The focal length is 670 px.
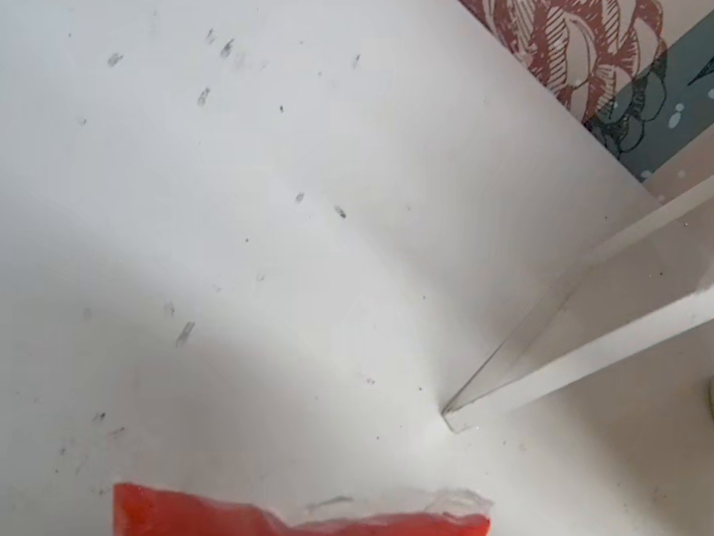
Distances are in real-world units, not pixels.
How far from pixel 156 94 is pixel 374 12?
18.8 cm

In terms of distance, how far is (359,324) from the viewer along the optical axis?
1.118ft

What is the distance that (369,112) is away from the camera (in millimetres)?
414

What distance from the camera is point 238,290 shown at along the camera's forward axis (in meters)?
0.31

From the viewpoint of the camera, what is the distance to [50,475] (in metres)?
0.24

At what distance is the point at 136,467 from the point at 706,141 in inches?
22.14

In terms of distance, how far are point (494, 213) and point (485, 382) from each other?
122mm

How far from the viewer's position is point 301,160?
1.197ft

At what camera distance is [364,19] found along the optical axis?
1.484ft

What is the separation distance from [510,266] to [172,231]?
8.57 inches

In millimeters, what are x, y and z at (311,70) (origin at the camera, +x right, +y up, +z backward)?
(-22, 107, -401)

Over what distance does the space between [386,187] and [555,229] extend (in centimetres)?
15.5

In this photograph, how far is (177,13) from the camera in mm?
361

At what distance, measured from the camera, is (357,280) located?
1.154ft

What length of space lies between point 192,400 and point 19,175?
101 mm

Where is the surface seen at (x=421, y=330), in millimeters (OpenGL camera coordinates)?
(38, -31, -361)

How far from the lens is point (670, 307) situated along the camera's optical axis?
9.55 inches

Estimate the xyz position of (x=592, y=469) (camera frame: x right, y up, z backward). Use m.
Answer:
(0.146, -0.116, -0.390)
